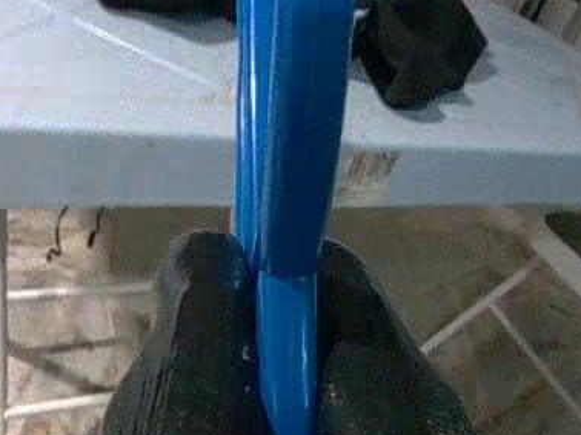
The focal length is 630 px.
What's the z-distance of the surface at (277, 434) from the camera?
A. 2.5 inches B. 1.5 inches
A
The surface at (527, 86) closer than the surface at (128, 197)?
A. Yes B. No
B
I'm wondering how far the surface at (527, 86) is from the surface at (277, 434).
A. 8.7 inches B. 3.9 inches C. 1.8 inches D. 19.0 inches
D
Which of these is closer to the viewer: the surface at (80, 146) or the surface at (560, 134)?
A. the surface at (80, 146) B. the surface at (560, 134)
A
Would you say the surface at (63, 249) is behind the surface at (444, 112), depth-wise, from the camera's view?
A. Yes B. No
A
